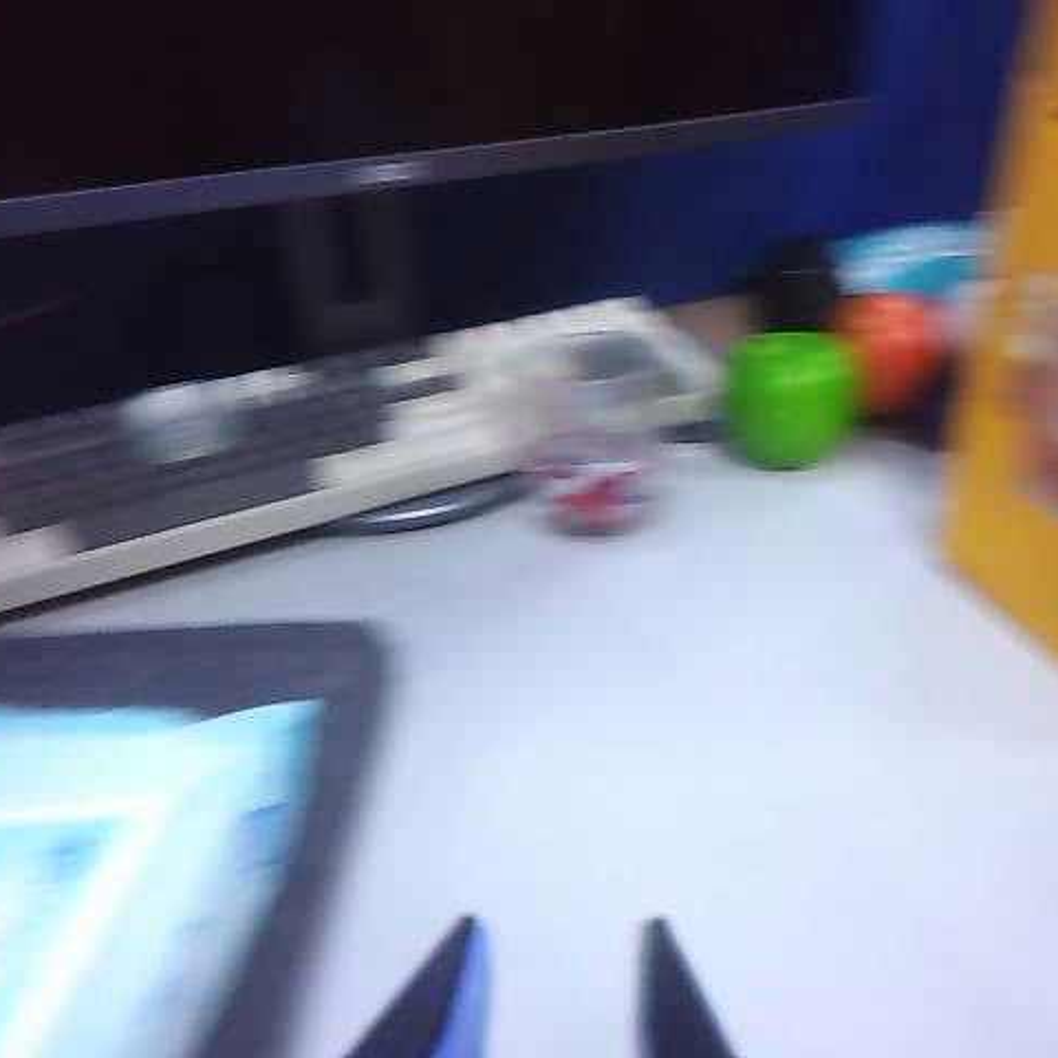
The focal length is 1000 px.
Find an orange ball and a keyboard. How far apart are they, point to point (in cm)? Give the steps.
Orange ball: pixel (889, 329), depth ≈ 60.1 cm
Keyboard: pixel (56, 505), depth ≈ 49.1 cm
Difference across the image ≈ 44.6 cm
Depth difference = 60.1 - 49.1 = 11.0 cm
Total distance = √(difference across the image² + depth difference²) = √(44.6² + 11.0²) = 45.9 cm
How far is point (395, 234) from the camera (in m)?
0.612
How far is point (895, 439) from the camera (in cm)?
61.1
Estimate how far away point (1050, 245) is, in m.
0.377
